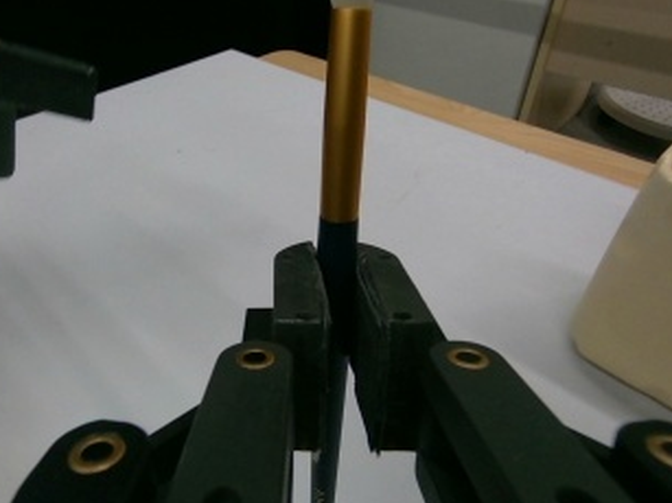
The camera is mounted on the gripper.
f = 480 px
[request] Could you tell me how far apart the gold ferrule at (346, 123) and the spot at (465, 134) really are, in centimetres? Answer in a sentence.
[reply] From the gold ferrule at (346, 123) to the spot at (465, 134) it is 39.6 cm.
[request] What's the z-distance of the handle at (336, 267) from the camera, in centimetres? Answer in a sentence.
[reply] The handle at (336, 267) sits 8.8 cm from the camera.
[request] Could you estimate how far the gold ferrule at (346, 123) is from the camera, in centimetres? Answer in a sentence.
[reply] Seen from the camera, the gold ferrule at (346, 123) lies at a depth of 8.0 cm.
[request] How do the spot at (465, 134) and the spot at (565, 64) compare, which is closer to the camera? Answer in a sentence.
[reply] In this photo, of the spot at (465, 134) and the spot at (565, 64), the one closer to the camera is the spot at (465, 134).
[request] How much distance separates the camera from the spot at (226, 307), in centimetres? Answer in a sentence.
[reply] From the lens, the spot at (226, 307) is about 27.6 cm away.
[request] Please tell me the depth of the spot at (213, 246) as seen from the camera. (Unit: centimetres) Answer in a sentence.
[reply] Along the camera's viewing axis, the spot at (213, 246) is 31.9 cm out.
[request] Which is farther out, the spot at (449, 33) or the spot at (252, 283)? Answer in a sentence.
[reply] In this photo, of the spot at (449, 33) and the spot at (252, 283), the more distant one is the spot at (449, 33).
[request] Is the spot at (228, 326) out past 10 cm from the camera? Return a boolean.
[reply] True
